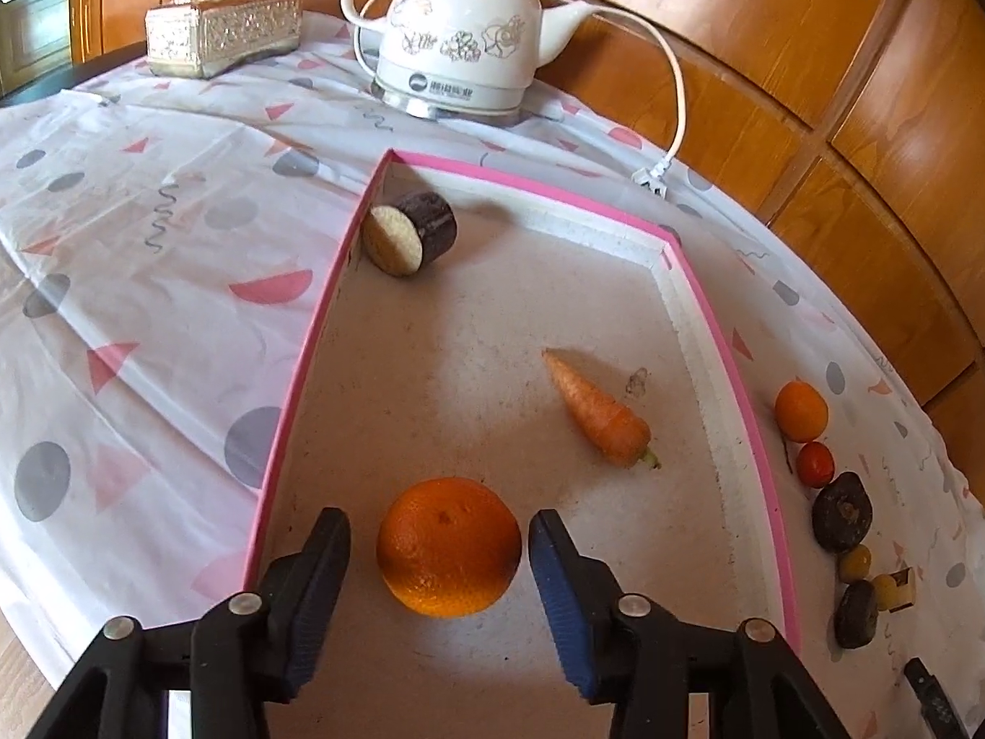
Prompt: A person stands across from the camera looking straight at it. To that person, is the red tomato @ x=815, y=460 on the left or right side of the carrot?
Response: left

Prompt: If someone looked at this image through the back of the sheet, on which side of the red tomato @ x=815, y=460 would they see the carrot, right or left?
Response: right

